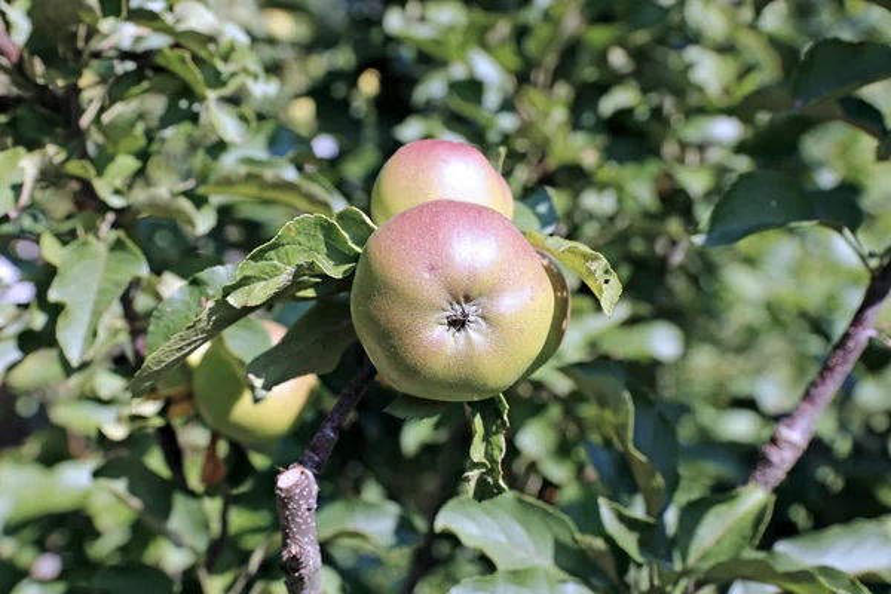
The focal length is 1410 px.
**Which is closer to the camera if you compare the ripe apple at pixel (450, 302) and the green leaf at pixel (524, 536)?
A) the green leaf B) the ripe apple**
B) the ripe apple

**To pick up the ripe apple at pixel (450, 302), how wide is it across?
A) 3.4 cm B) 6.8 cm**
B) 6.8 cm

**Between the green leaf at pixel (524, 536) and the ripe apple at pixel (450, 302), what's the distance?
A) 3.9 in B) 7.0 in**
B) 7.0 in

